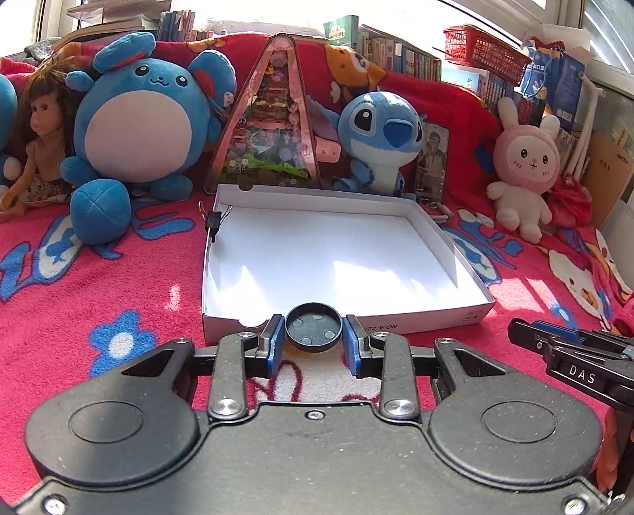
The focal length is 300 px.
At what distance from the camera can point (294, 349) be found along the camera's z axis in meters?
0.234

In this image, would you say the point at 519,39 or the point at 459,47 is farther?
the point at 519,39

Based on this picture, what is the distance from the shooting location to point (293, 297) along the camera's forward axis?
0.282 m

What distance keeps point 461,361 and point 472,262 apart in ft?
1.186

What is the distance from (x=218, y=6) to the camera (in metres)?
0.494

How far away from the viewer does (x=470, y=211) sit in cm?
55.3

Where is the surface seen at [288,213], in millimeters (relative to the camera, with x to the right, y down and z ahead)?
(-36, -50, 404)

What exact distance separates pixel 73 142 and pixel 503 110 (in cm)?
82.5

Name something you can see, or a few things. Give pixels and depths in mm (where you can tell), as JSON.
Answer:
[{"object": "shallow white box", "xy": [330, 251], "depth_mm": 352}, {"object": "round black cap", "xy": [314, 327], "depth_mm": 160}, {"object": "doll", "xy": [38, 139]}, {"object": "black binder clip", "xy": [216, 220], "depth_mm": 300}, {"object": "triangular display case", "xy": [274, 119], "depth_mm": 388}]

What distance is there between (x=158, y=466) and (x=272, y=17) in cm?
77.8

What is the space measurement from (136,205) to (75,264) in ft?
0.450

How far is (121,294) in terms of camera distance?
0.767 ft

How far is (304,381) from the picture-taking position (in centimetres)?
21.3

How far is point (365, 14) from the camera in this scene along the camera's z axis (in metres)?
0.552

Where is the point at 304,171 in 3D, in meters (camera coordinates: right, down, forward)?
(-0.015, -0.117, 0.431)

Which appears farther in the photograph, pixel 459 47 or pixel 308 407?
pixel 459 47

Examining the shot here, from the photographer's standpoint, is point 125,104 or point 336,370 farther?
point 125,104

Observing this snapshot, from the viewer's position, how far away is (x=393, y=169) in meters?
0.457
